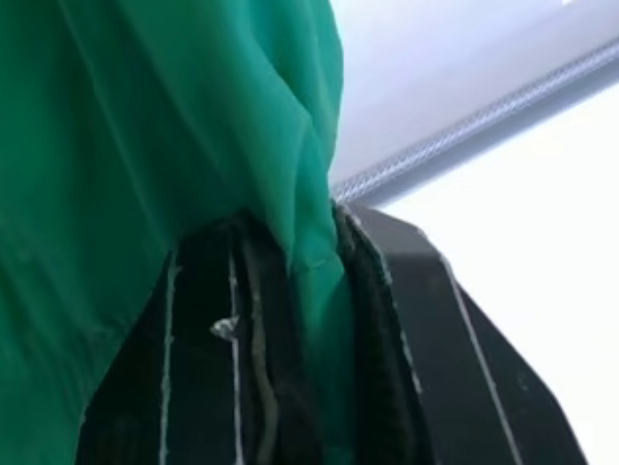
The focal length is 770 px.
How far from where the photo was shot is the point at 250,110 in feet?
0.261

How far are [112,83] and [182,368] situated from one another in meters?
0.040

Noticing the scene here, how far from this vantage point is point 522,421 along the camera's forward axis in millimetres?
68

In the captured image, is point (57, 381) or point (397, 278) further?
point (57, 381)

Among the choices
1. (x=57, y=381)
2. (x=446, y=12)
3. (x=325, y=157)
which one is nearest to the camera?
(x=325, y=157)

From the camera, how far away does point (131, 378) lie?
0.223 ft

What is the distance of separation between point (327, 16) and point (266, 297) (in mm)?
33

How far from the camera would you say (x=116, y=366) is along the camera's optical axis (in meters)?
0.070

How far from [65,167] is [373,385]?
0.052 metres

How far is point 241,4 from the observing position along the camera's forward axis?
7.8cm

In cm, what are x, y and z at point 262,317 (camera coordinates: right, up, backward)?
(-0.5, -0.8, -7.3)

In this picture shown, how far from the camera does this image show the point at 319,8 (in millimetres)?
84

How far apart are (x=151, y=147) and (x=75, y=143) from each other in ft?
0.047

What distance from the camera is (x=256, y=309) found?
0.074m

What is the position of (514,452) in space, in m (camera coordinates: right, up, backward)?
(0.016, -0.018, -0.066)

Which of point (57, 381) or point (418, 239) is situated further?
point (57, 381)

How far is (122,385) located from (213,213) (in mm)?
28

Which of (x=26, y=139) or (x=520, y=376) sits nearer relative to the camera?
(x=520, y=376)

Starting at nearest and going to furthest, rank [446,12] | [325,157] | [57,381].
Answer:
[325,157]
[57,381]
[446,12]

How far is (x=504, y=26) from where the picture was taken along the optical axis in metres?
0.523

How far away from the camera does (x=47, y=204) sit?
103 mm

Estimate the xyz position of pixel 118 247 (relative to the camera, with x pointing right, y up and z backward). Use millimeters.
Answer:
(-26, -2, -102)
